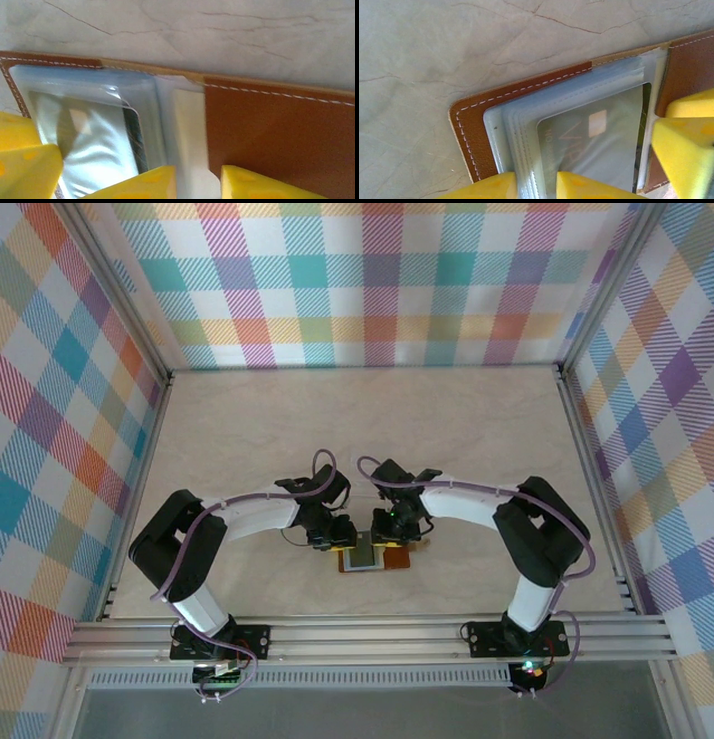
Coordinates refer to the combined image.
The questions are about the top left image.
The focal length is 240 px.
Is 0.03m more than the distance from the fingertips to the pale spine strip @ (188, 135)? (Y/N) Y.
